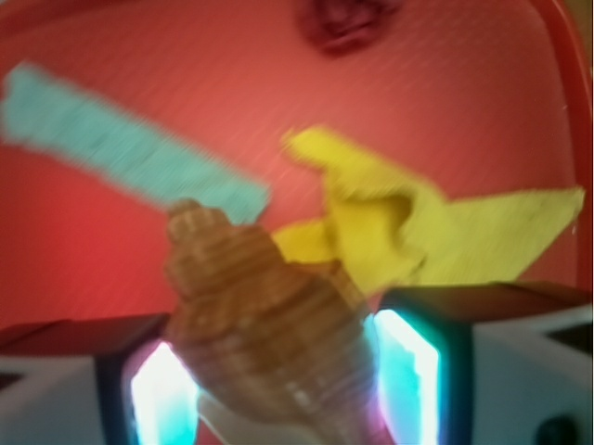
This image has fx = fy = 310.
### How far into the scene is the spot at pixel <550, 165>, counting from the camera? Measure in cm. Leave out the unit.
16.9

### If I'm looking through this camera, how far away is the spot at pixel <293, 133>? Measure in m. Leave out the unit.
0.160

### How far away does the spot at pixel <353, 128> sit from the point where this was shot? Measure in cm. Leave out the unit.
16.2

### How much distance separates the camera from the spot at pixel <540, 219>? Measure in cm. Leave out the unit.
16.0

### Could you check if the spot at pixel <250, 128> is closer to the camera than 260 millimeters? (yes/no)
yes

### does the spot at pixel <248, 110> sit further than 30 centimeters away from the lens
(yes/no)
no

